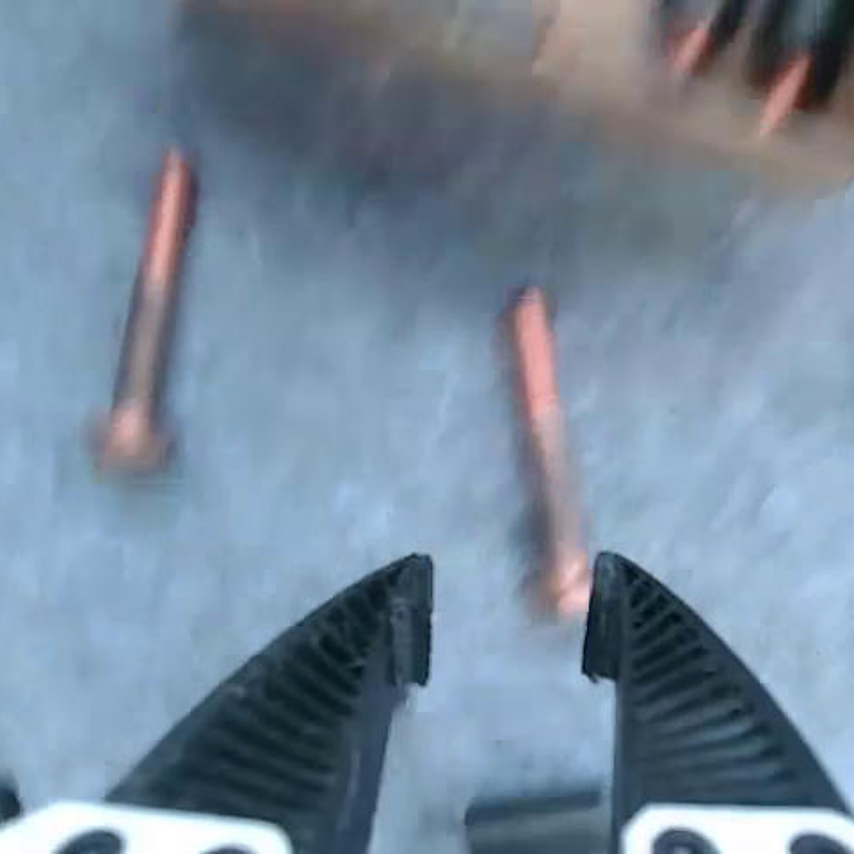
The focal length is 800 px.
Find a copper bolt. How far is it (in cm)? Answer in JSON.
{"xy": [132, 443], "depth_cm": 18.4}
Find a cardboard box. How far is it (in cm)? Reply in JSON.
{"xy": [472, 43], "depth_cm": 18.1}
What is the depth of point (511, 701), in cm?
19.6
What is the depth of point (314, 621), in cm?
10.3
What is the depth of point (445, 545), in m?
0.193
